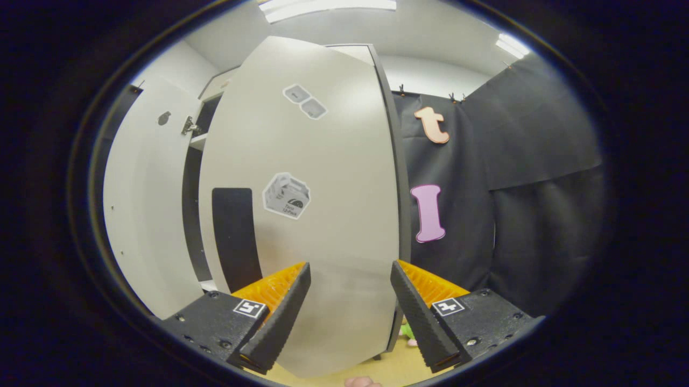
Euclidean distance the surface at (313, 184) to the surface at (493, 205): 103.0 cm
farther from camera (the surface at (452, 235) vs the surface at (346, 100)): The surface at (452, 235)
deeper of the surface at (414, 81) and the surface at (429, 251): The surface at (414, 81)
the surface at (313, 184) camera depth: 23.3 cm
